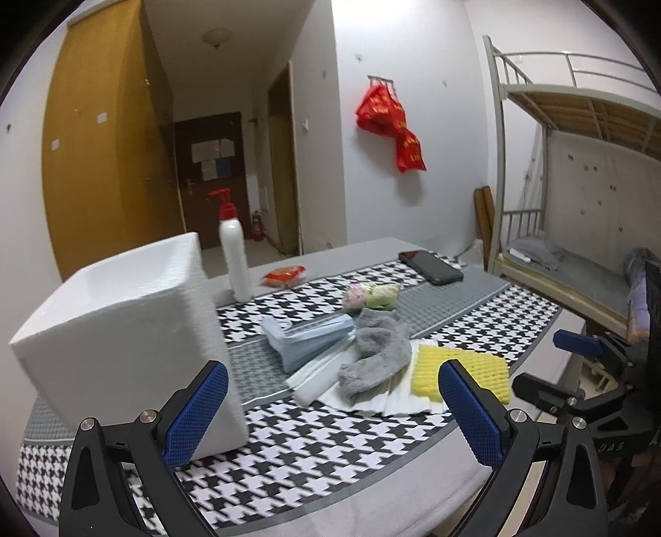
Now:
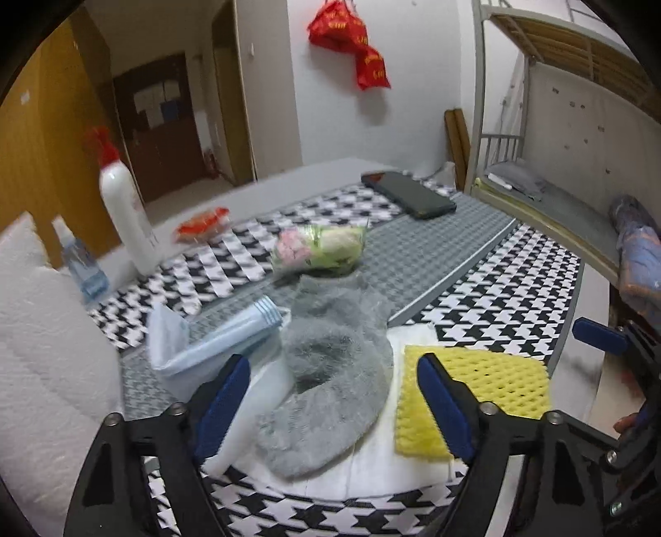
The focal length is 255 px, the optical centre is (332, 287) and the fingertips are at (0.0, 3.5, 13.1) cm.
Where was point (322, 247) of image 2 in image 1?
[373, 295]
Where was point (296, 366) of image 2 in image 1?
[362, 345]
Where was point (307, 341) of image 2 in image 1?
[368, 333]
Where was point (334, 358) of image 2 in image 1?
[381, 344]
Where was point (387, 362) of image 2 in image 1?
[408, 351]
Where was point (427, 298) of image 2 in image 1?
[434, 328]
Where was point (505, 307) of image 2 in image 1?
[486, 335]
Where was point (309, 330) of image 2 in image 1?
[368, 330]
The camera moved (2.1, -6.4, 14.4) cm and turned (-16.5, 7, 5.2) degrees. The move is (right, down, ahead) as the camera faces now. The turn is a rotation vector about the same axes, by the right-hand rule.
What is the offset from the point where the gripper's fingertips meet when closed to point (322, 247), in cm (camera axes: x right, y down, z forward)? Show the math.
In image 1: (373, 295)
Lens distortion: small
Corrected for the turn = (373, 295) rotated by (16.5, -7, -5.2) degrees = (339, 218)
Parallax in y = 218 − 247 = -29 px
Pixels from centre = 218 − 287 = -69 px
Depth = (focal length × move down − pixels from centre × move ahead) / parallax = (255 × (-6.4) − (-69) × 14.4) / (-29) = (-1632 − (-993.6)) / (-29) = -638.4 / (-29) = 22.0 cm
Right of the camera = (x − centre x) × depth / focal length = (322 − 332) × 22.0 / 255 = -0.9 cm
Down from the camera = (y − centre y) × depth / focal length = (247 − 287) × 22.0 / 255 = -3.5 cm
Offset = (right, down, depth) − fingertips = (-0.9, -3.5, 22.0) − (0.0, 3.5, 13.1) = (-0.9, -7.0, 8.9) cm
Is that point where the fingertips would close? no
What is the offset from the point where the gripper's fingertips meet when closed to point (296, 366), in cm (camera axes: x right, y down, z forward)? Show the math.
In image 1: (362, 345)
Lens distortion: small
Corrected for the turn = (362, 345) rotated by (16.5, -7, -5.2) degrees = (332, 269)
Parallax in y = 269 − 366 = -97 px
Pixels from centre = 269 − 287 = -18 px
Depth = (focal length × move down − pixels from centre × move ahead) / parallax = (255 × (-6.4) − (-18) × 14.4) / (-97) = (-1632 − (-259.2)) / (-97) = -1372.8 / (-97) = 14.2 cm
Right of the camera = (x − centre x) × depth / focal length = (296 − 332) × 14.2 / 255 = -2.0 cm
Down from the camera = (y − centre y) × depth / focal length = (366 − 287) × 14.2 / 255 = 4.4 cm
Offset = (right, down, depth) − fingertips = (-2.0, 4.4, 14.2) − (0.0, 3.5, 13.1) = (-2.0, 0.9, 1.1) cm
Is that point where the fingertips would close? maybe
